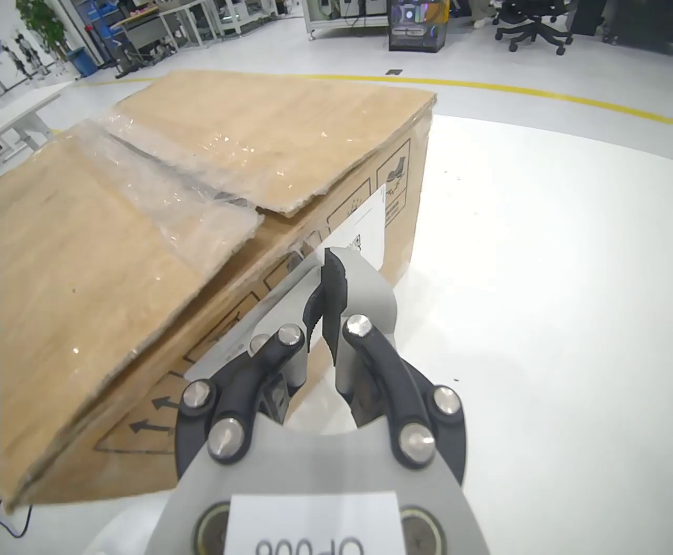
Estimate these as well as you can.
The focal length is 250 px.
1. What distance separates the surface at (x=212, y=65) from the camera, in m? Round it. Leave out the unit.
2.96
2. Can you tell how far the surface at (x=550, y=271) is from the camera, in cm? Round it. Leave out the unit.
23
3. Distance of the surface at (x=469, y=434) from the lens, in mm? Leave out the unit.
175
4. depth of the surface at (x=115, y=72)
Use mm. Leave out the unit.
3863
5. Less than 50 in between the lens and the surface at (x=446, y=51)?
no
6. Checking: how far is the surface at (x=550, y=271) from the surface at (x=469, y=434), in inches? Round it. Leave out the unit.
7
